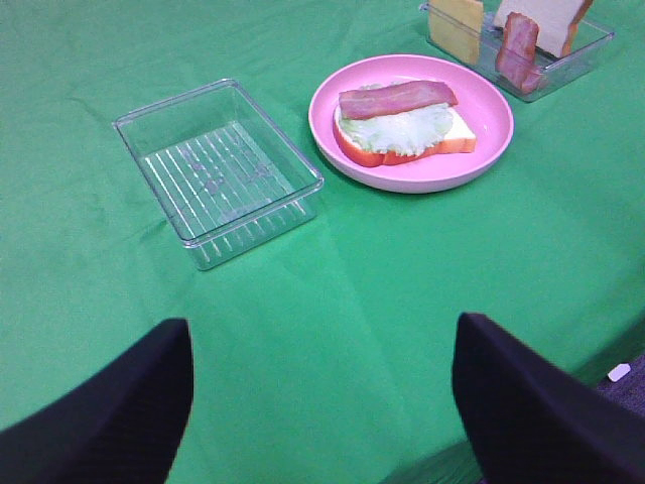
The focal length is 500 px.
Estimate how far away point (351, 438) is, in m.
0.344
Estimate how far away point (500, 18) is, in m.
0.672
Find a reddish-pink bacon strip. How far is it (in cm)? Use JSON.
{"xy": [397, 98], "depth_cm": 53.5}
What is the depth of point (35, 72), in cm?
64.4
